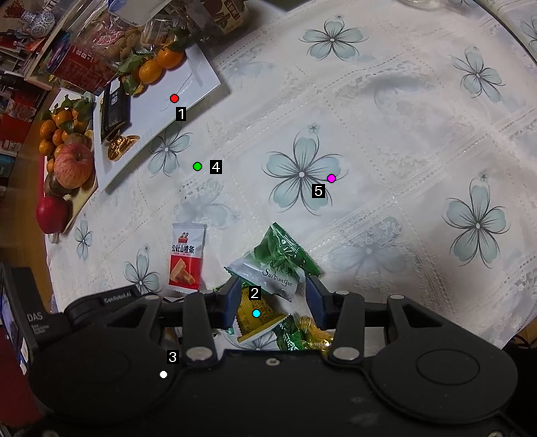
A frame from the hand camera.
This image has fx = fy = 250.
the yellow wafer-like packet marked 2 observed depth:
8.5 inches
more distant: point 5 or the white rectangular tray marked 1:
the white rectangular tray marked 1
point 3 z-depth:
1.8 inches
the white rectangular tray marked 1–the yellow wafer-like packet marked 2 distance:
11.7 inches
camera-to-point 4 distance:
11.1 inches
